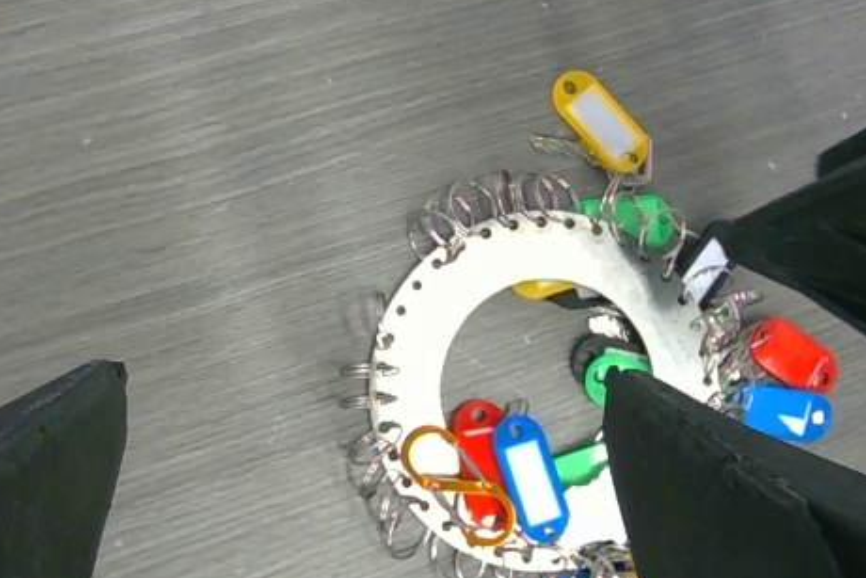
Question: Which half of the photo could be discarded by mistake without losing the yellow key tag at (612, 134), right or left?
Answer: left

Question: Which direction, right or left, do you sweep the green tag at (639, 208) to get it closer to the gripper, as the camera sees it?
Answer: left

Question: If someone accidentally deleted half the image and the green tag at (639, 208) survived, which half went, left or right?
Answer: left

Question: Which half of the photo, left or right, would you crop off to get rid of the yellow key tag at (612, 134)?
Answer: right

